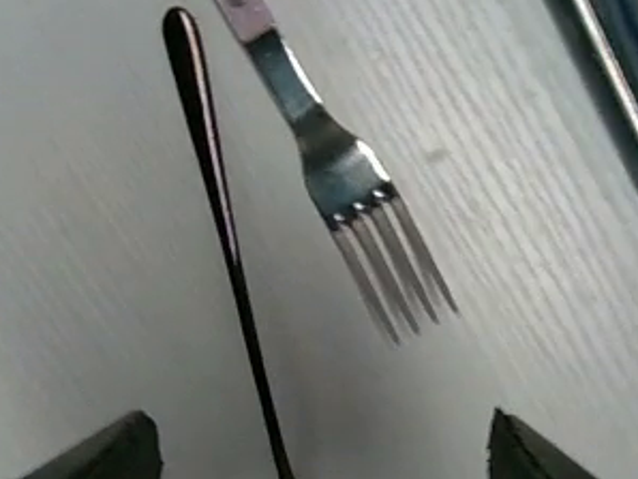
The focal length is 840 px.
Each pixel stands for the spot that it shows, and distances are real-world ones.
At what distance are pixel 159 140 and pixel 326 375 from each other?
0.090 meters

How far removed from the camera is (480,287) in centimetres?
26.1

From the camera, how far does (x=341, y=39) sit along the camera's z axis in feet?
0.857

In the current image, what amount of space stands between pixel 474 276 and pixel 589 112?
0.199 feet

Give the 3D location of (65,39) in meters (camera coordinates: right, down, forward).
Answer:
(-0.077, -0.060, 0.267)

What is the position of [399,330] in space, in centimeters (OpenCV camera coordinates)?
(2.6, 2.9, 26.3)

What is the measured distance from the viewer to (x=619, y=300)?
0.258 metres

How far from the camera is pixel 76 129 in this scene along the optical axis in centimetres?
26.8

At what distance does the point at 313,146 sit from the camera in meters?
0.262

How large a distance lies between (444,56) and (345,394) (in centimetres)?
10.9

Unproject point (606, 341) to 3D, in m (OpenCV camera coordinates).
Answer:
(0.091, 0.032, 0.259)

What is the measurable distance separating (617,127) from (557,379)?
80 millimetres

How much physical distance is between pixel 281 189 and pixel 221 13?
55mm

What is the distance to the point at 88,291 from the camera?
10.63 inches

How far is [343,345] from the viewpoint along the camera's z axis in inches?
10.42

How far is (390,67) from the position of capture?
0.855ft

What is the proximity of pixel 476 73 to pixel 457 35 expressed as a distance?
13mm

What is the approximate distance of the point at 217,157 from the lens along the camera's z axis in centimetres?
26.4
